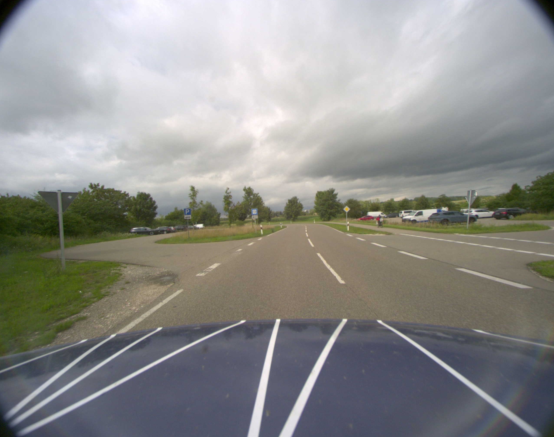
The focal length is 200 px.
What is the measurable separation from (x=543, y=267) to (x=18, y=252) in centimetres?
2691

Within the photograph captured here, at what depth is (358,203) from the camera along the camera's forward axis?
7460 centimetres

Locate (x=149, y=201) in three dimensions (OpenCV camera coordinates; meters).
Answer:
(-32.88, -4.28, 51.49)

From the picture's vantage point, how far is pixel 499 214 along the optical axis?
2542 centimetres

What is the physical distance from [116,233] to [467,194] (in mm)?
41635

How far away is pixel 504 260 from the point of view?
22.3 ft

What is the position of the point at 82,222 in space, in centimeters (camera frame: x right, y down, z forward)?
(-2331, 53, 2385)

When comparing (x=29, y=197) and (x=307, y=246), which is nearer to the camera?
(x=307, y=246)

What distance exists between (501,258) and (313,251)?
6996mm

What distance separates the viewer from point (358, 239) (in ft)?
47.8

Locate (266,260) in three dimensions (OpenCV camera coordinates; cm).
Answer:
(-39, 168, 784)

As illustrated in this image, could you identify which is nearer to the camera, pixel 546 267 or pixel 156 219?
pixel 546 267

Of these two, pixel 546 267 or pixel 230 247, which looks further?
pixel 230 247

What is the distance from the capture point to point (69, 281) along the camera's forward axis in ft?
19.8

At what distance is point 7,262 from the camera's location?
35.3 ft

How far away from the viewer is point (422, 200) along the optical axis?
7045 cm

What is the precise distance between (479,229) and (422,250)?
409 inches

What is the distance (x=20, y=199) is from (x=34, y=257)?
16.2 meters

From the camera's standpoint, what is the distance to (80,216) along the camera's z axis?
2642cm

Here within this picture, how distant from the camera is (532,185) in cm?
2668

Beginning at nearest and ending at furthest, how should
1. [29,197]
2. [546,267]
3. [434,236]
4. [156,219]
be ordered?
[546,267] < [434,236] < [29,197] < [156,219]

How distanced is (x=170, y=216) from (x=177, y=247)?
61.7 metres

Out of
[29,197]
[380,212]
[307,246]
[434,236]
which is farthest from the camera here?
[380,212]
